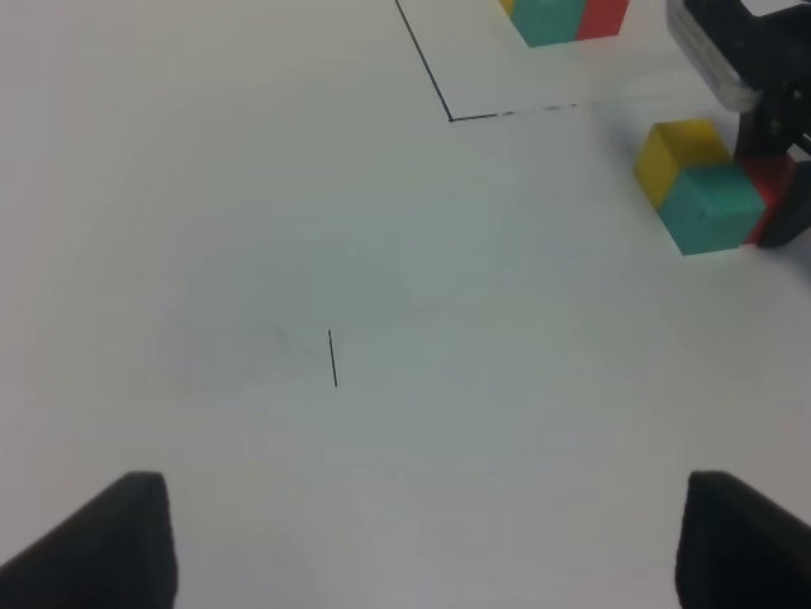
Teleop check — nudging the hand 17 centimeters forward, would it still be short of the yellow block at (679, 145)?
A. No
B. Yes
B. Yes
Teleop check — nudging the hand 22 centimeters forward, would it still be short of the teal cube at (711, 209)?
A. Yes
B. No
A. Yes
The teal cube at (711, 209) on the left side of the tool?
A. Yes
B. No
B. No
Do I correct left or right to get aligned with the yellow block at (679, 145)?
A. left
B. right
B. right
